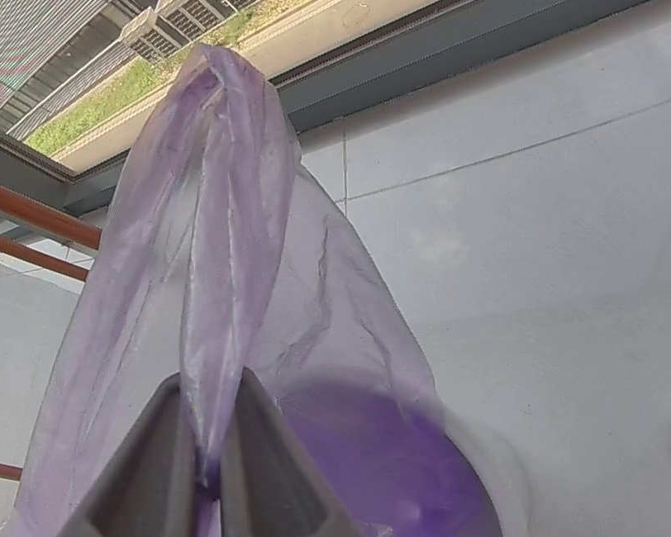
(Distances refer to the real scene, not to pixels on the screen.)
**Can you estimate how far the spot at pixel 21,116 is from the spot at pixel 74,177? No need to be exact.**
23 cm

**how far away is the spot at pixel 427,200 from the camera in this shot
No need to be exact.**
53 cm

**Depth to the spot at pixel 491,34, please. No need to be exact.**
49 cm

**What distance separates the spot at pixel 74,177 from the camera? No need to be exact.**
95 cm

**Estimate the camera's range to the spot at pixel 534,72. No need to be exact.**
49 cm

